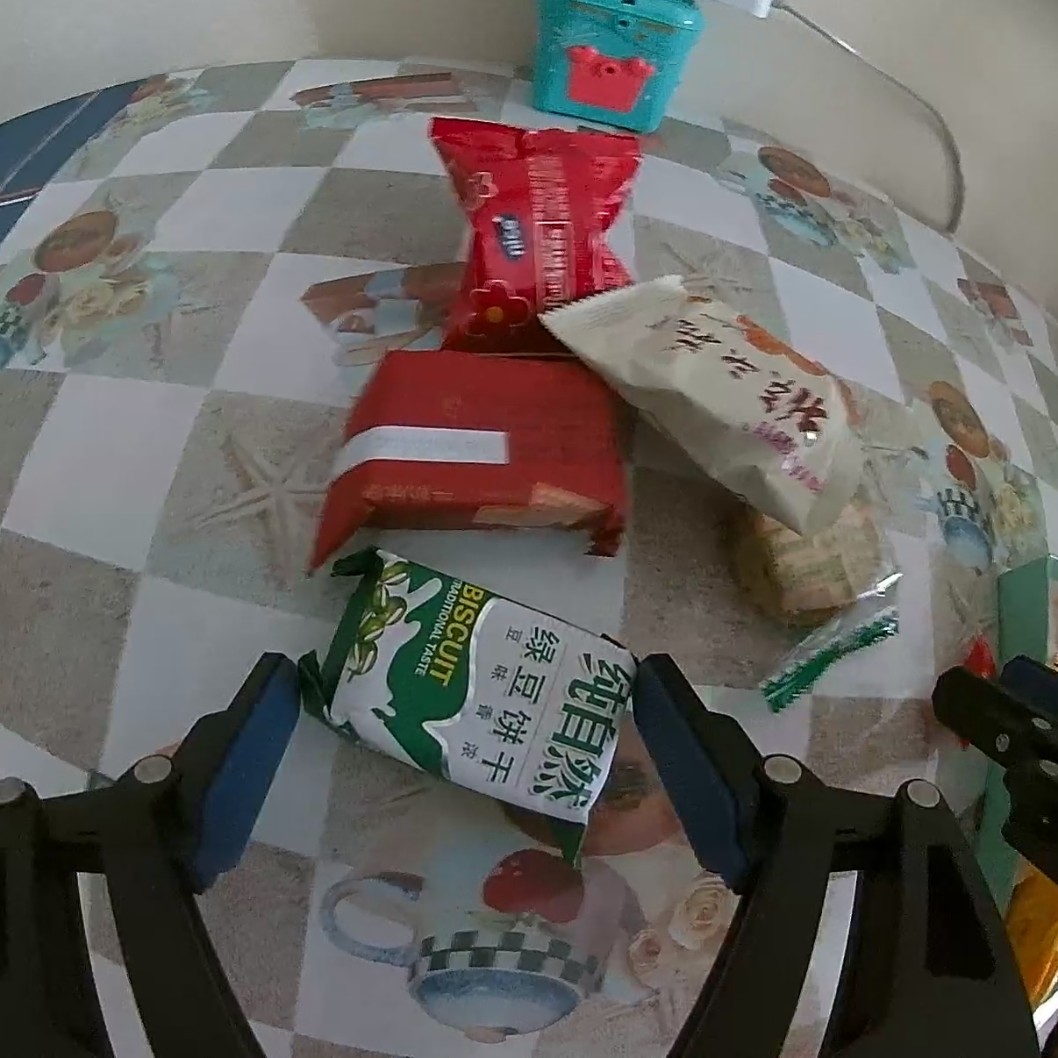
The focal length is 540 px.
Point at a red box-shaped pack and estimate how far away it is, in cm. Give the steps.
Location: (474, 453)
Edge pixels: (335, 461), (620, 448)
Size in pixels = sqrt((620 - 335)^2 + (461 - 448)^2) = 285 px
Actual size: about 6.9 cm
Distance = focal length * actual size / size in pixels = 540 * 6.9 / 285 = 13.1 cm
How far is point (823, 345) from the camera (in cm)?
17.8
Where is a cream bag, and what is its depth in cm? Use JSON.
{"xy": [728, 392], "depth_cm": 11.5}
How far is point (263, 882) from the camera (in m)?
0.11
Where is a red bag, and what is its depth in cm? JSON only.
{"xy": [535, 234], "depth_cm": 12.9}
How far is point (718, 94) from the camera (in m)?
0.23
